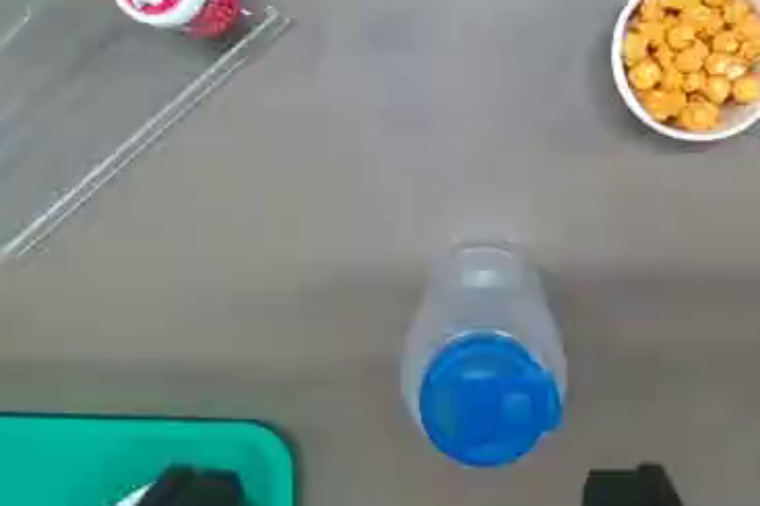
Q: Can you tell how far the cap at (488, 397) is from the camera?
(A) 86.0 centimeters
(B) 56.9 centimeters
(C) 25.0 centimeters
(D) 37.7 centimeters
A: (D)
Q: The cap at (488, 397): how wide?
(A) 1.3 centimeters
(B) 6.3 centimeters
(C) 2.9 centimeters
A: (B)
